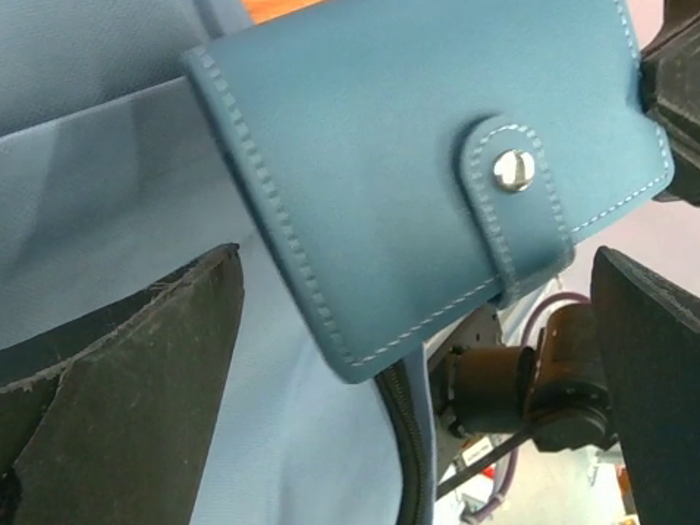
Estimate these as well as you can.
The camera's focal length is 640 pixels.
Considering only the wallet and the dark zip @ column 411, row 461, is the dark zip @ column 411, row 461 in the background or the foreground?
The background.
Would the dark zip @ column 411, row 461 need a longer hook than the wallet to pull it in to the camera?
Yes.
